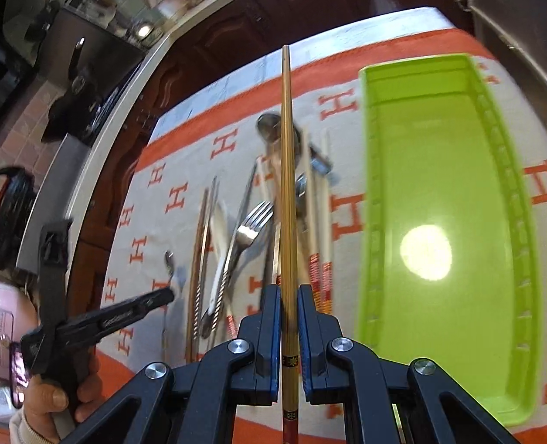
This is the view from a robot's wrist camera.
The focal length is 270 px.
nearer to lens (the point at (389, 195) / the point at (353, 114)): The point at (389, 195).
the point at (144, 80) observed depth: 698mm.
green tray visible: True.
